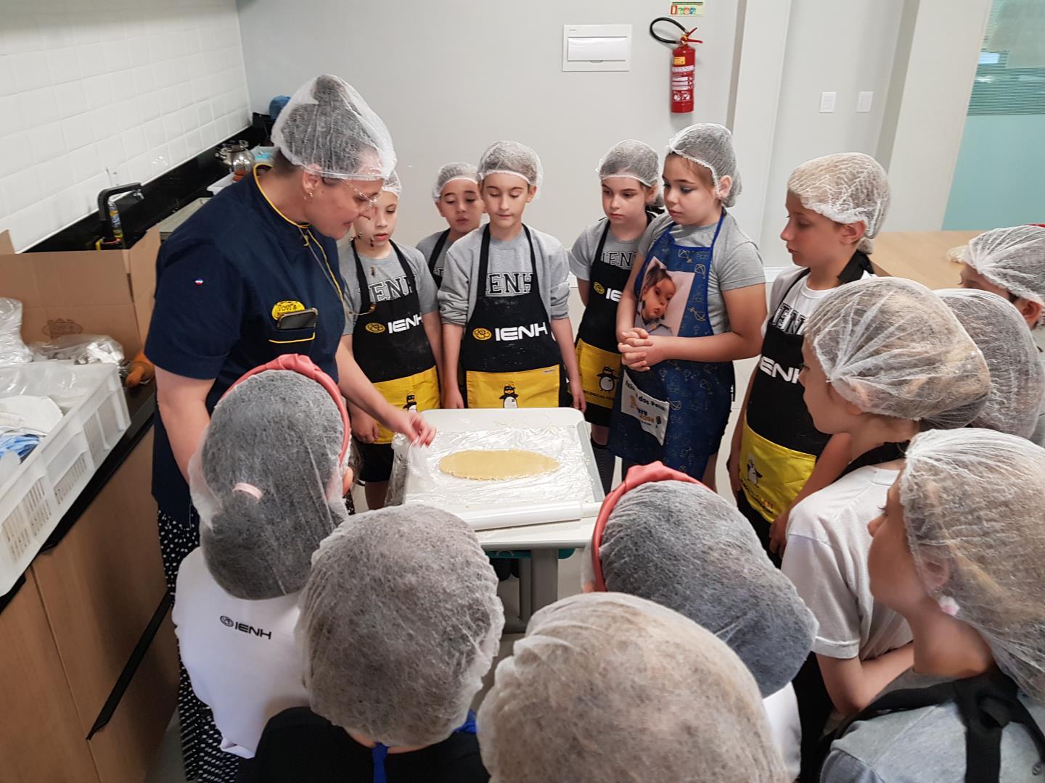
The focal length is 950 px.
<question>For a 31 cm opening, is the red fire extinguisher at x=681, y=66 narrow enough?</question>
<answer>Yes</answer>
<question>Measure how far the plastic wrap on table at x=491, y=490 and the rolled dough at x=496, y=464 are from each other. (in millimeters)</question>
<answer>110 mm</answer>
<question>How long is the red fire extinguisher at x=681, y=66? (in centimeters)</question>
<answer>49.5 cm</answer>
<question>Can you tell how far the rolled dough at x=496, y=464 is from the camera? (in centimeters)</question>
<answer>231.7 cm</answer>
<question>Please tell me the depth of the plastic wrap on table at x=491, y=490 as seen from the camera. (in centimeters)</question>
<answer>222.2 cm</answer>
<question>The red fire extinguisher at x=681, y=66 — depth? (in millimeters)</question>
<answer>4931 mm</answer>
